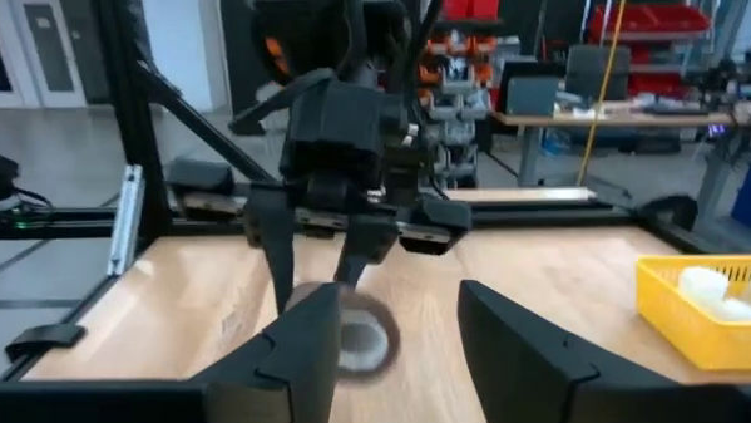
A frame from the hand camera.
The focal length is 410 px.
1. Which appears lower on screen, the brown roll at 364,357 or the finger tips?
In the 2D image, the brown roll at 364,357 appears lower than the finger tips.
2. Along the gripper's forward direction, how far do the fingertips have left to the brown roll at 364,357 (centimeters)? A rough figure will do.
Roughly 3 cm.
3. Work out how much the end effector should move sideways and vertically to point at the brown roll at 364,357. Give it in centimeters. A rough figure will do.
Correction is 1 cm left and 4 cm down.
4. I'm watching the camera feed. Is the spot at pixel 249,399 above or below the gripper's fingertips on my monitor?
The spot at pixel 249,399 appears below the gripper's fingertips in the 2D image.
